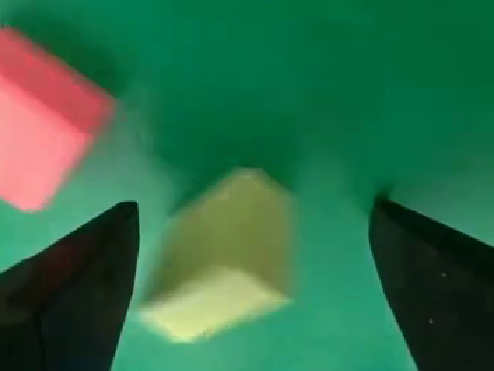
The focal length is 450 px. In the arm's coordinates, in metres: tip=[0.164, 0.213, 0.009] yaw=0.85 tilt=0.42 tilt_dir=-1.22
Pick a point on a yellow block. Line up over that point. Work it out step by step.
Yellow block: at (227, 254)
Spot straight below the gripper: (251, 217)
Gap right in the image ≈ -0.003 m
Gap up in the image ≈ 0.011 m, ignoring height (the point only appears below the landing spot because of the viewpoint)
Image right, in the arm's axes = (cos(yaw), sin(yaw)) = (cos(0.85), sin(0.85)) = (0.660, 0.751)
Image up, in the arm's axes = (-sin(yaw), cos(yaw)) = (-0.751, 0.660)
Move = gap right · image right + gap up · image up = -0.003 · (0.660, 0.751) + 0.011 · (-0.751, 0.660) = (-0.010, 0.005) m
Goal = tip + move = (0.164, 0.213) + (-0.010, 0.005) = (0.154, 0.218) m
Distance to move = √((-0.010)² + 0.005²) = 0.011 m
Lined up already (within 0.02 m)? 0.011 < 0.02, so yes
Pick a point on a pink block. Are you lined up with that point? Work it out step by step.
Pink block: at (11, 116)
Spot straight below the gripper: (251, 217)
Gap right in the image ≈ -0.051 m
Gap up in the image ≈ 0.027 m
Image right, in the arm's axes = (cos(yaw), sin(yaw)) = (cos(0.85), sin(0.85)) = (0.660, 0.751)
Image up, in the arm's axes = (-sin(yaw), cos(yaw)) = (-0.751, 0.660)
Move = gap right · image right + gap up · image up = -0.051 · (0.660, 0.751) + 0.027 · (-0.751, 0.660) = (-0.054, -0.020) m
Goal = tip + move = (0.164, 0.213) + (-0.054, -0.020) = (0.110, 0.193) m
Distance to move = √((-0.054)² + (-0.020)²) = 0.058 m
Lined up (within 0.02 m)? 0.058 ≥ 0.02, so no
